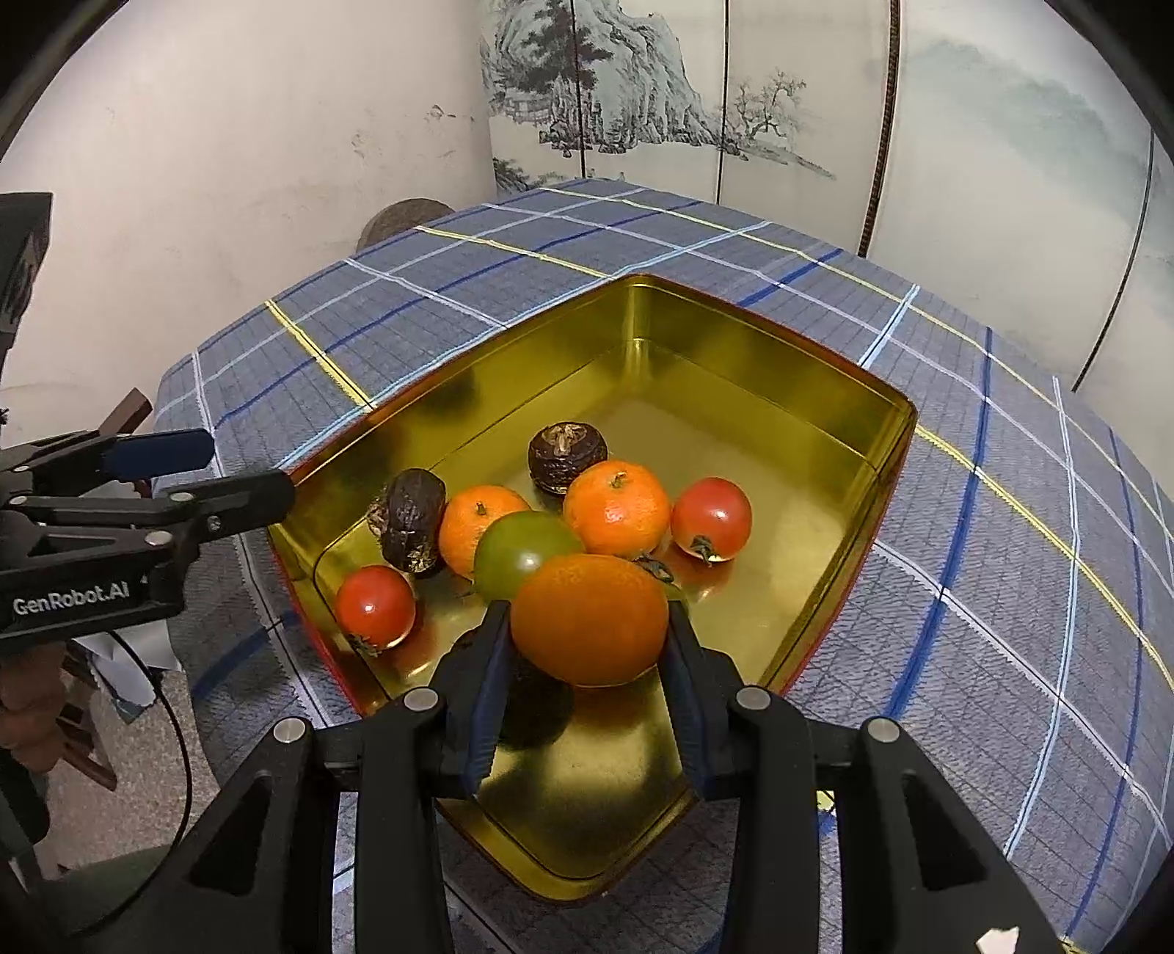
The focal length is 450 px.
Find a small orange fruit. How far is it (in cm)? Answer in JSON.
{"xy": [588, 617], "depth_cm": 9.7}
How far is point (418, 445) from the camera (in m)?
0.198
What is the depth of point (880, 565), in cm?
17.0
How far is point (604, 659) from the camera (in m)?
0.097
